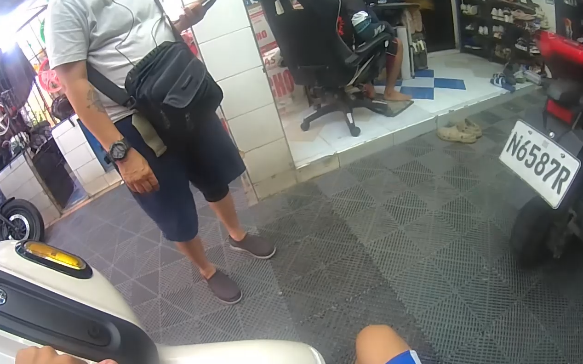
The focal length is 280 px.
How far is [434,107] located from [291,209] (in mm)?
1322

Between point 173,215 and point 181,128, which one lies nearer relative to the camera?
point 181,128

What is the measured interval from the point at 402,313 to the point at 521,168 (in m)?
0.64

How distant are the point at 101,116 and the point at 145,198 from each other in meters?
0.31

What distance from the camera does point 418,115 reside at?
71.69 inches

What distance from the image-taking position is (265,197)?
1604mm

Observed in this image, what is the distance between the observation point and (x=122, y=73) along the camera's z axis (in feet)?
1.87

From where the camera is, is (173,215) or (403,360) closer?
(403,360)

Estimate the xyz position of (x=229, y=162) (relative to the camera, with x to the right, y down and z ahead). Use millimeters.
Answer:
(-213, -67, 961)

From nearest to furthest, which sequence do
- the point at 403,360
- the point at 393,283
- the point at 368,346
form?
1. the point at 403,360
2. the point at 368,346
3. the point at 393,283

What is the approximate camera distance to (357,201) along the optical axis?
1405 millimetres

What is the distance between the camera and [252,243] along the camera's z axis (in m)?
1.24

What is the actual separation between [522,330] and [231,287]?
118.9 cm

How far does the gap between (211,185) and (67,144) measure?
212.7cm

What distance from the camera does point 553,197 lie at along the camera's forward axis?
1.469 feet

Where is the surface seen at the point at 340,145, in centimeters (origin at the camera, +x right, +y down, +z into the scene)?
(29.5, -21.7, 167.1)

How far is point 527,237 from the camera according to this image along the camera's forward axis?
2.213ft

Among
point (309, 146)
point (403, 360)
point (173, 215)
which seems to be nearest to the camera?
point (403, 360)

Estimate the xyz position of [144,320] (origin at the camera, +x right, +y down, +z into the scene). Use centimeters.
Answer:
(-70.3, 65.3, 109.8)

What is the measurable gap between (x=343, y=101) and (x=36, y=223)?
9.444 ft

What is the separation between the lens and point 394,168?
153.4 centimetres

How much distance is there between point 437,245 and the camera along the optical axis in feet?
3.49

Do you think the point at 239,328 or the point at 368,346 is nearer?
the point at 368,346
